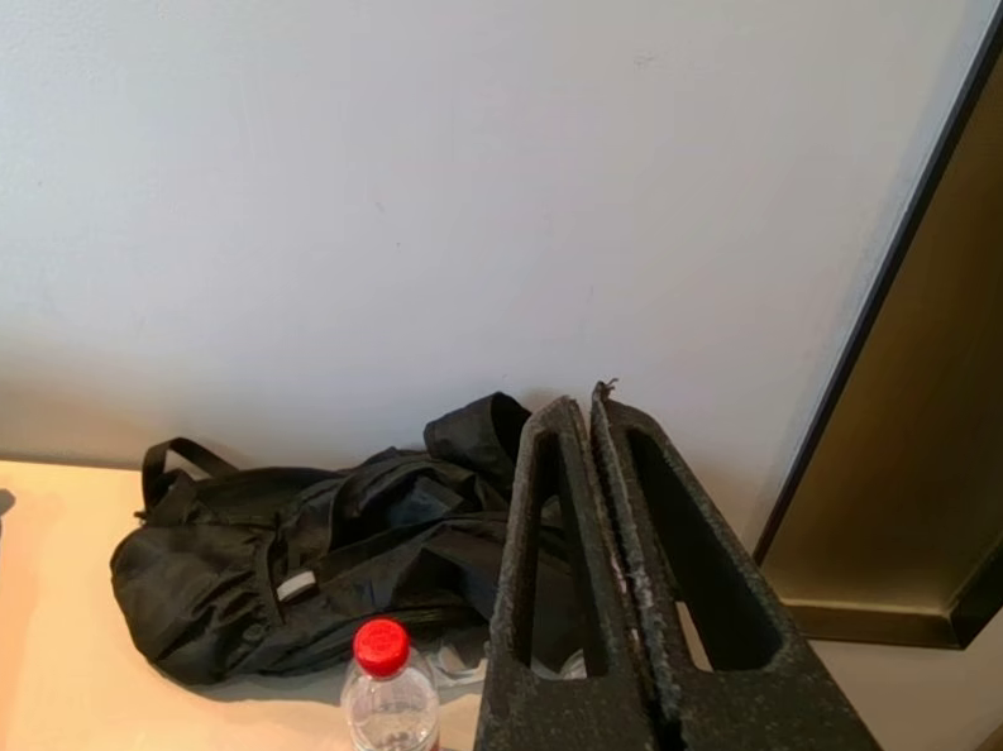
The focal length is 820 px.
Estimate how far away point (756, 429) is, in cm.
74.6
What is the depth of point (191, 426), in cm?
80.8
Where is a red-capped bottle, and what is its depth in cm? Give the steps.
Position in the image: (390, 693)
Opposite edges: (349, 726), (438, 703)
Span in pixels = √((438 - 349)² + (726 - 703)²) = 92 px
True span ≈ 5.8 cm
Depth = focal length × true span / span in pixels = 820 × 5.8 / 92 = 51.7 cm
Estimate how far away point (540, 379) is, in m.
0.72
